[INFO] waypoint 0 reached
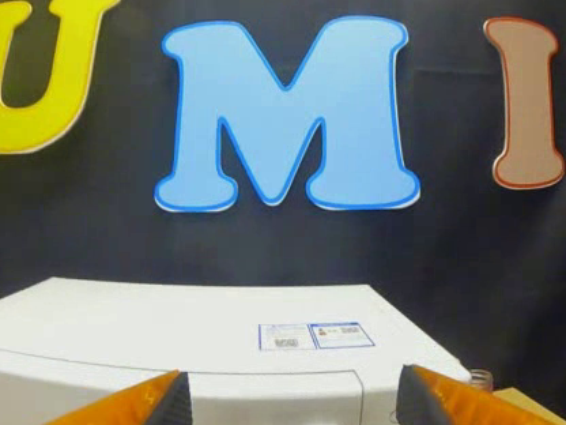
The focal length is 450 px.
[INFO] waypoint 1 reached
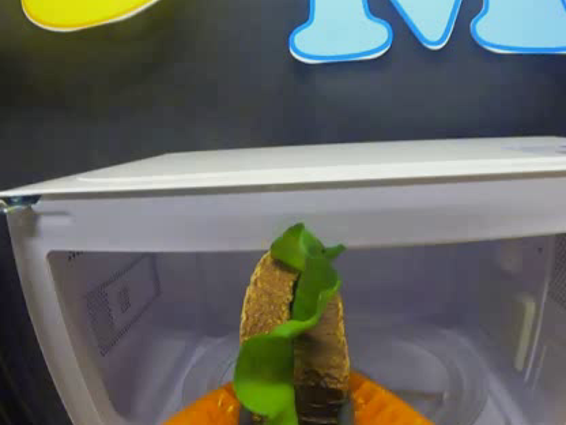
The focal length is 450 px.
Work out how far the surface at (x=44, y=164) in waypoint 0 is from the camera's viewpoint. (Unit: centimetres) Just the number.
56.5
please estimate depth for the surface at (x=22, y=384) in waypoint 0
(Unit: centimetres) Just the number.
23.3
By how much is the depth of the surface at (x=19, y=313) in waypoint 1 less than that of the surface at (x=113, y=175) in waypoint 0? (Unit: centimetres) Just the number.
39.1
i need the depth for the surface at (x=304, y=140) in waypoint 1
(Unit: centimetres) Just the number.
46.8
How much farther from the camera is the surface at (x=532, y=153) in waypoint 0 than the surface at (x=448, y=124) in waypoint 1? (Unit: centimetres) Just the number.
13.0
